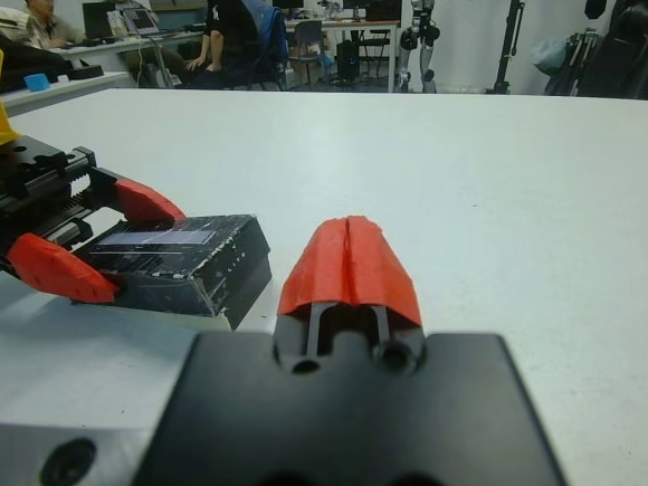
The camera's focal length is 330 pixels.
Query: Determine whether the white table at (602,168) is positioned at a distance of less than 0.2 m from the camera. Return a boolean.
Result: False
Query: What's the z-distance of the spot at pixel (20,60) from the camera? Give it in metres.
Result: Roughly 0.976 m
